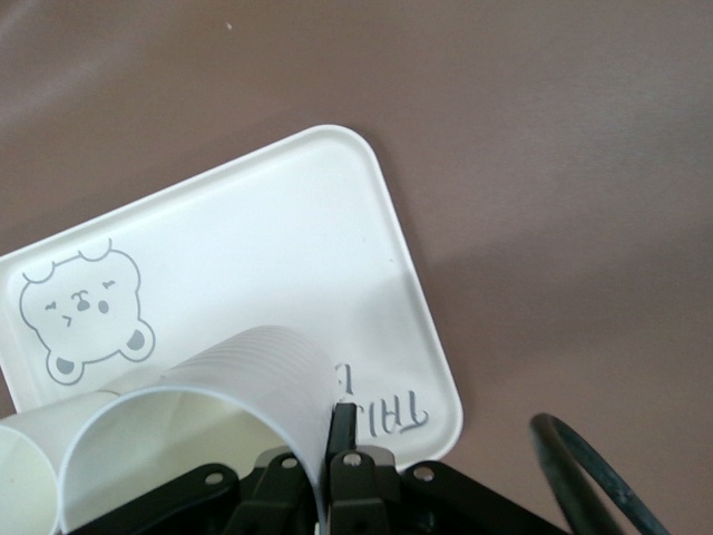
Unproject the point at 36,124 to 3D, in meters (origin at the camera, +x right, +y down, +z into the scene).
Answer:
(-0.234, -0.105, 0.310)

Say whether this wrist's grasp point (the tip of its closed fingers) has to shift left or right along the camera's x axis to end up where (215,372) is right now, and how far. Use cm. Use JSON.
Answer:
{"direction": "left", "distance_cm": 3.3}

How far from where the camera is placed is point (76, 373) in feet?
1.035

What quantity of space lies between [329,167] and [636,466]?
0.265 metres

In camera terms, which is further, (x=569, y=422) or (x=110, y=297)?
(x=110, y=297)

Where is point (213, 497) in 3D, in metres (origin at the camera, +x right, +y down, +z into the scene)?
(-0.035, 0.055, 0.103)

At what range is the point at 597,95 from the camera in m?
0.252

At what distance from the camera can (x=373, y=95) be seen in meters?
0.272

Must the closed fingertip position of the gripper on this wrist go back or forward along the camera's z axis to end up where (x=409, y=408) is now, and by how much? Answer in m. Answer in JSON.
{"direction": "forward", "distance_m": 0.114}

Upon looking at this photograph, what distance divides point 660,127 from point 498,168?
3.67 inches

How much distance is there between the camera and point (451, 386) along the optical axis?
0.267 meters

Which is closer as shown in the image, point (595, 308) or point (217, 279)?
point (595, 308)

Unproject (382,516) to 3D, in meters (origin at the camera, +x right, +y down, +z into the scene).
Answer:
(0.005, 0.051, 0.089)

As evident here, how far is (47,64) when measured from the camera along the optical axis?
305 millimetres

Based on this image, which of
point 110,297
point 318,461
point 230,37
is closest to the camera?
point 318,461

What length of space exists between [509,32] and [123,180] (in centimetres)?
27.3

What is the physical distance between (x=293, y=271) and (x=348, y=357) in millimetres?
67

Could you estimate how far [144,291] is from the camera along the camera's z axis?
30.2 cm

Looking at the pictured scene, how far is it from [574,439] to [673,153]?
0.635 ft

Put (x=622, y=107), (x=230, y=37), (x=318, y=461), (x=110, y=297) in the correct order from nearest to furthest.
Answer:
(x=318, y=461)
(x=622, y=107)
(x=230, y=37)
(x=110, y=297)

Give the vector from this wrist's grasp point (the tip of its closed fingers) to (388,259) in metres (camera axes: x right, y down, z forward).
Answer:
(0.029, -0.066, 0.110)

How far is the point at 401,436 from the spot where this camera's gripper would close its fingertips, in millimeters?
131

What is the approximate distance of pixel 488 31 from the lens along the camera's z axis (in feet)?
0.851

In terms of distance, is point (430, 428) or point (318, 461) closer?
point (318, 461)

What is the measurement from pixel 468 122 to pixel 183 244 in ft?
0.670

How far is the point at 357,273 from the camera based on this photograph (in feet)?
0.912

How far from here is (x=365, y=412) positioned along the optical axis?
0.282 m
